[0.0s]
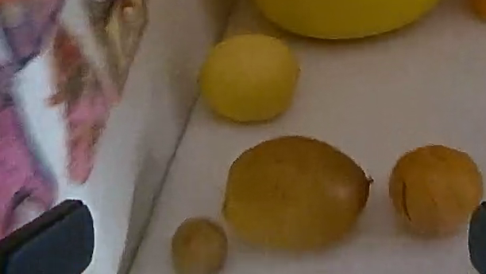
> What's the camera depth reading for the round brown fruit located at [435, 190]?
25.6 centimeters
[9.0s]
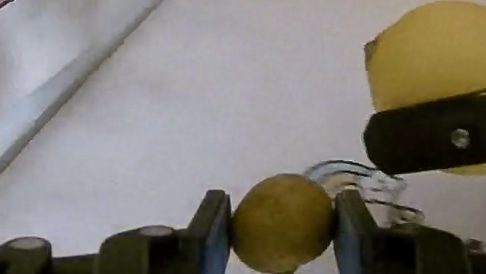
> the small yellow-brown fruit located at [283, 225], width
2.6 centimeters
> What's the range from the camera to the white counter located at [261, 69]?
31.9 centimeters
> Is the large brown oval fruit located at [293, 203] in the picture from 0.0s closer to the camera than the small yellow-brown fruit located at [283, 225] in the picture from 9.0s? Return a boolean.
false
